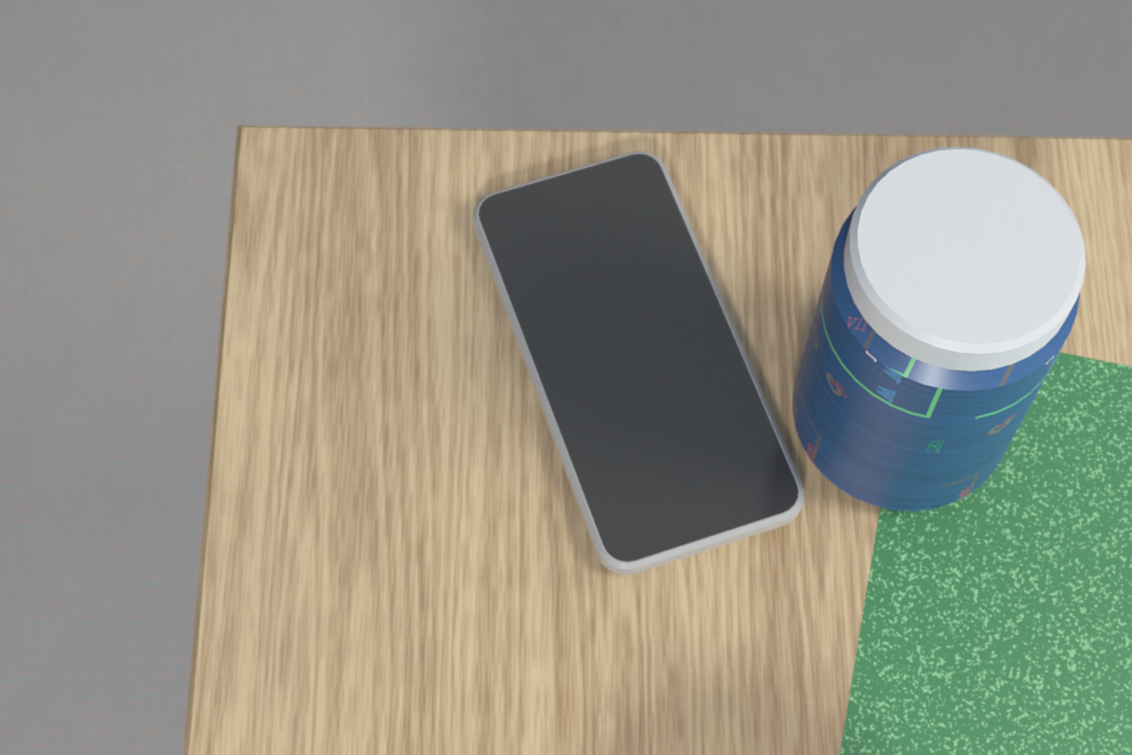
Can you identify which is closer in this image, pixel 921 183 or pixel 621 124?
pixel 921 183

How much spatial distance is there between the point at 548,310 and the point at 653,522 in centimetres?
8.3

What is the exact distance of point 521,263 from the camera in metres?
0.692

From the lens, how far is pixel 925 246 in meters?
0.571

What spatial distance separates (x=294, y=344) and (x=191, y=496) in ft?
2.344

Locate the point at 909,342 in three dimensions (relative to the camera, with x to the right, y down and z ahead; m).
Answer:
(0.096, -0.010, 0.565)

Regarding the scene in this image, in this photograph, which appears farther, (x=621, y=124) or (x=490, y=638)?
(x=621, y=124)

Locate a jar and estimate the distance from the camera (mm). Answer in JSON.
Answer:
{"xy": [936, 326], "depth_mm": 561}

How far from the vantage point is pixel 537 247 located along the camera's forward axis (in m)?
0.694

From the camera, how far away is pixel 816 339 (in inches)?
24.36

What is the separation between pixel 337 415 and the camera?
675mm

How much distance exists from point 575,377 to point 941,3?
97.9 cm

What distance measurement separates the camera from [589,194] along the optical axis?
0.704 meters

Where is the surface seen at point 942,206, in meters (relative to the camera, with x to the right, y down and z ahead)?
(0.107, -0.049, 0.577)

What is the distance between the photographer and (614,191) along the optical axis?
2.312 feet

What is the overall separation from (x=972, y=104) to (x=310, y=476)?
973 millimetres

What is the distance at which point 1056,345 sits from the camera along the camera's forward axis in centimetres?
58.0

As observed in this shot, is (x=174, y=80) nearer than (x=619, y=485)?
No
